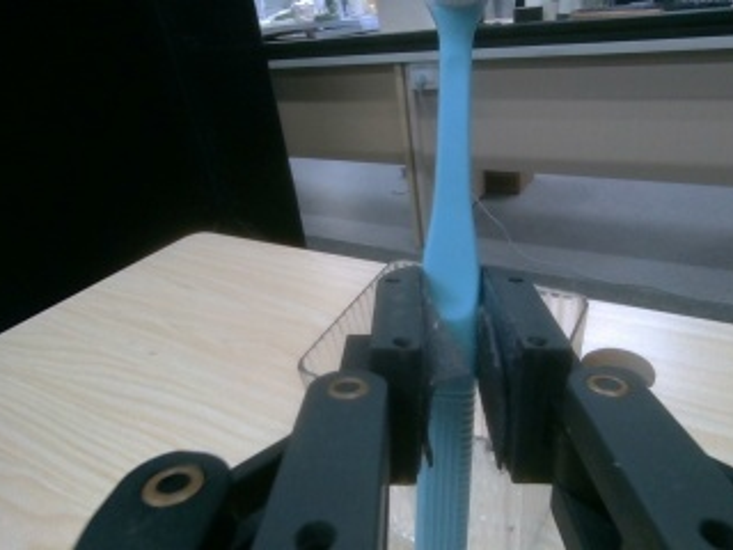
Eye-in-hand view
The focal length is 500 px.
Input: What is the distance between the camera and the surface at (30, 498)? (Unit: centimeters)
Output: 32.9 centimeters
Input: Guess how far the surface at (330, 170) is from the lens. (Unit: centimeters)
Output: 279.0 centimeters
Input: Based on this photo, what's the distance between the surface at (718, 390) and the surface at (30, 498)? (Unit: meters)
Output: 0.444 meters
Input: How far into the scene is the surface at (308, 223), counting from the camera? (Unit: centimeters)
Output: 223.3 centimeters
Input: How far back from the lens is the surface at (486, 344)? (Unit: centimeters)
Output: 8.6 centimeters
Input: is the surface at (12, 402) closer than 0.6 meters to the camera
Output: Yes
